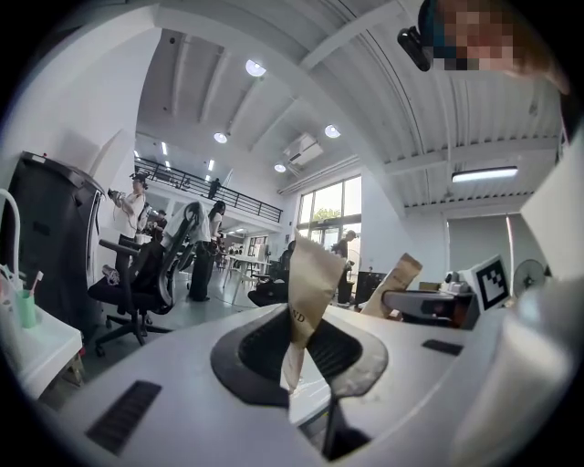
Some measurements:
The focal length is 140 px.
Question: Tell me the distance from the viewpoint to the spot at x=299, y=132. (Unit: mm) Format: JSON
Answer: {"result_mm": 4615}

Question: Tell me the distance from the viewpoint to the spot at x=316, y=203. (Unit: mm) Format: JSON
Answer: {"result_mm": 5824}

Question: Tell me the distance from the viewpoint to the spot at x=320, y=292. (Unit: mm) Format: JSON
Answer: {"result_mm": 76}

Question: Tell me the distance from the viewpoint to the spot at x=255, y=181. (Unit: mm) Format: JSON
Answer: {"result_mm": 6282}

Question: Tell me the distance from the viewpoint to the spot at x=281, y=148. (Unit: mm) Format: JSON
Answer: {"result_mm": 5467}

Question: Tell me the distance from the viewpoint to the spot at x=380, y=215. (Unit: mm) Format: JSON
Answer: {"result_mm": 3607}

